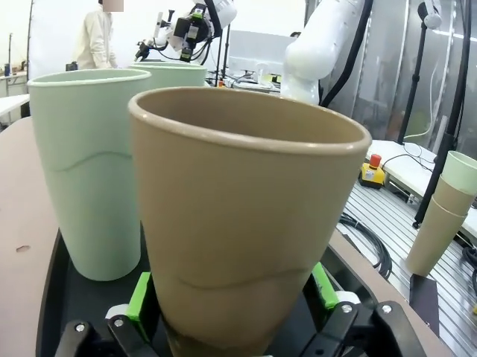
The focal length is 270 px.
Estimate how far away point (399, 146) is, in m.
1.07
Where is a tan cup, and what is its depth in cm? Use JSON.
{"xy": [238, 216], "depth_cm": 6.2}
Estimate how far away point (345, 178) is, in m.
0.07
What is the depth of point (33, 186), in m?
0.31
